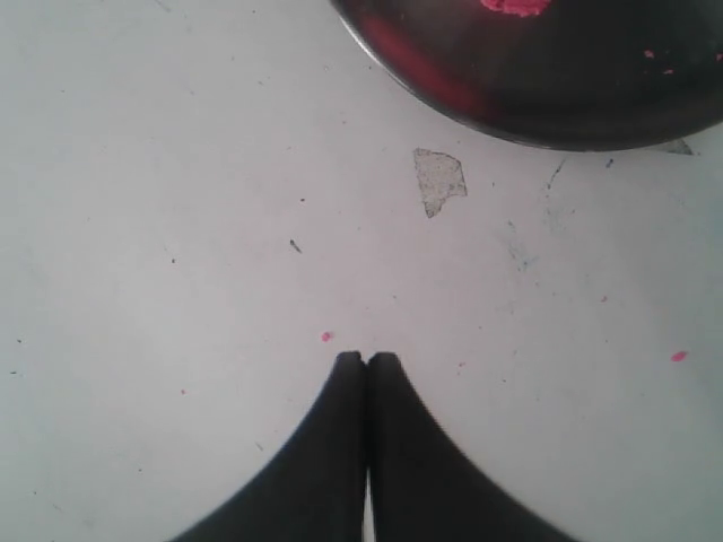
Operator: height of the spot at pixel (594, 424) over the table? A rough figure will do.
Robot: About 0 in.
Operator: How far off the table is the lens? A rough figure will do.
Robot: About 10 in.
